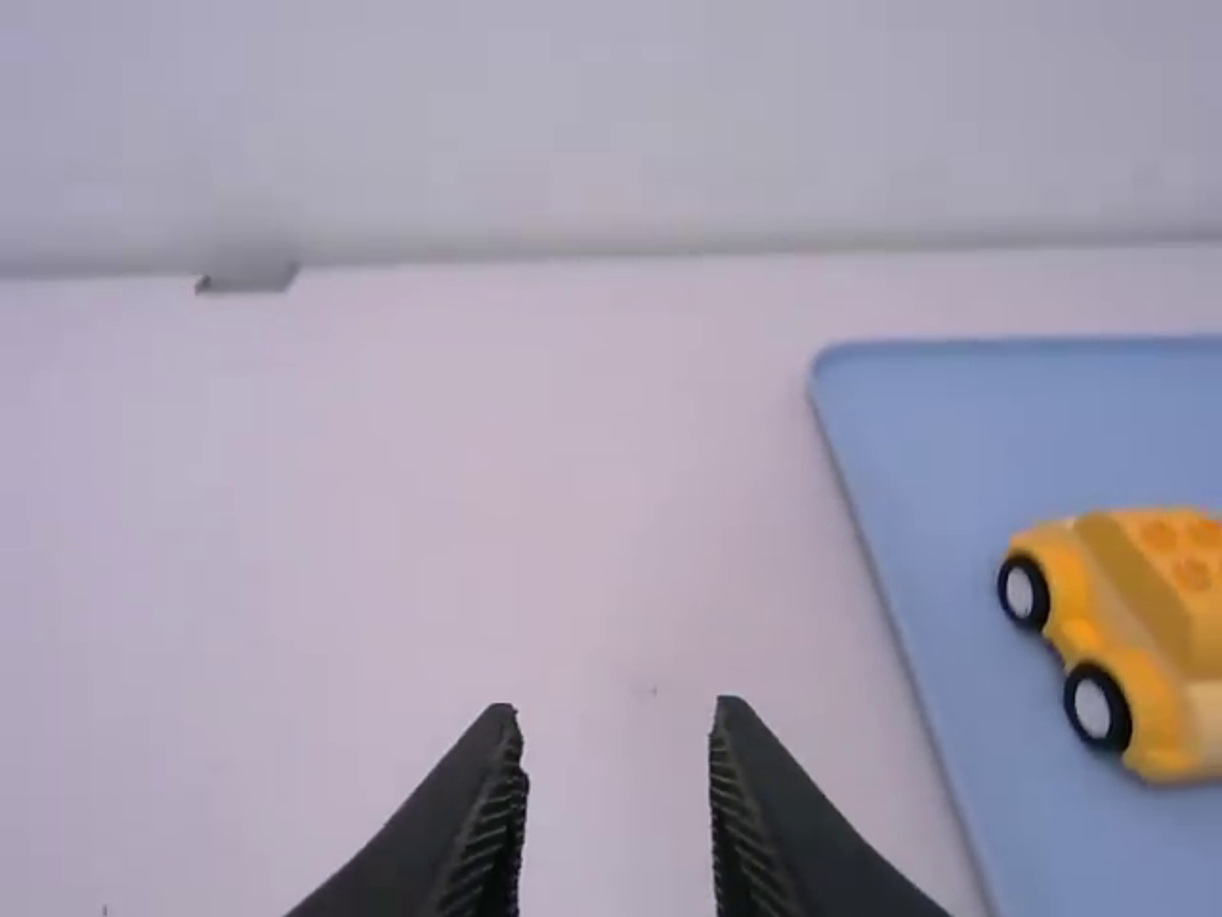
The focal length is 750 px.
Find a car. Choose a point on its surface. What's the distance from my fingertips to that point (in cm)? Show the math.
Where the fingertips would meet: at (618, 742), depth ≈ 9.5 cm
Car: at (1144, 631), depth ≈ 23.6 cm
Forward = object depth - fingertip depth = 23.6 - 9.5 = 14.1 cm
Right of the fingertips ≈ 16.9 cm
Down from the fingertips ≈ 1.7 cm
Total distance = √(forward² + right² + down²) = √(14.1² + 16.9² + 1.7²) = 22.1 cm
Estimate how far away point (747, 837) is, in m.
0.08
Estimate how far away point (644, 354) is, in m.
0.43
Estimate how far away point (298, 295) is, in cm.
50.0
